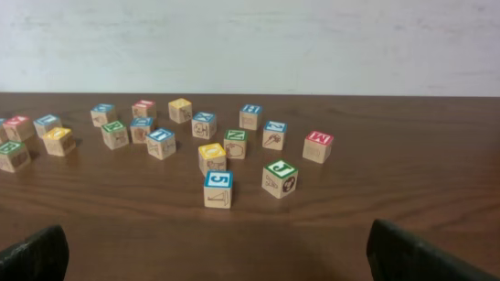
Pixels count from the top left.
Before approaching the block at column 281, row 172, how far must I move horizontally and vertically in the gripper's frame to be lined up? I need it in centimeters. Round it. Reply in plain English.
The sideways and vertical offset from the gripper's axis to the block at column 281, row 172 is 8 cm right and 10 cm down.

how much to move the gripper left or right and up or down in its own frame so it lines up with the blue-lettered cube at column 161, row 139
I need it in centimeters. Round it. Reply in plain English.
The alignment correction needed for the blue-lettered cube at column 161, row 139 in gripper coordinates is 7 cm left and 10 cm down.

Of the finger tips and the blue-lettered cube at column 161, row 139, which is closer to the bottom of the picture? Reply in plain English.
The finger tips are nearer the bottom of the picture than the blue-lettered cube at column 161, row 139.

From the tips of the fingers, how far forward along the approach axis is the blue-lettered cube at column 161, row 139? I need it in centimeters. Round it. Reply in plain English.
The forward distance from the fingertips along the approach axis to the blue-lettered cube at column 161, row 139 is 30 cm.

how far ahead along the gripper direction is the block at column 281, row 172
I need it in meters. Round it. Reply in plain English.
The approach depth from the fingertips to the block at column 281, row 172 is about 0.23 m.

